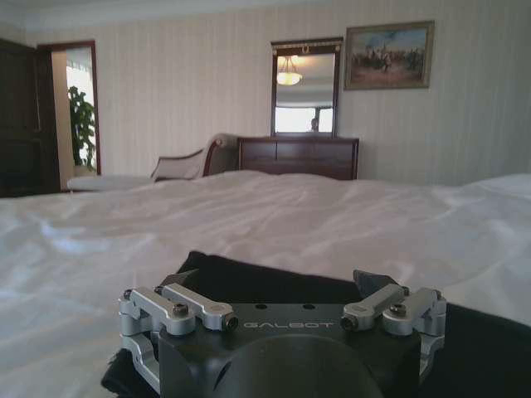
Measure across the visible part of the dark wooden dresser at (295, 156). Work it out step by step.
Actual size ~ 113.0 cm
Edge pixels: (239, 155), (357, 159)
Size in pixels = sqrt((357 - 239)**2 + (159 - 155)**2) = 118 px
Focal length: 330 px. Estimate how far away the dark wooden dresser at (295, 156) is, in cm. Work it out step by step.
Distance from the camera = focal length * actual size / size in pixels = 330 * 113.0 / 118 = 316.0 cm
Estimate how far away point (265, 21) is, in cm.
347.9
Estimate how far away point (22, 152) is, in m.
4.157
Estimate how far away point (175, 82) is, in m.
3.865
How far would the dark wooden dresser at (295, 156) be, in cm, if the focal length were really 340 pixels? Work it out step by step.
Distance from the camera = focal length * actual size / size in pixels = 340 * 113.0 / 118 = 325.6 cm
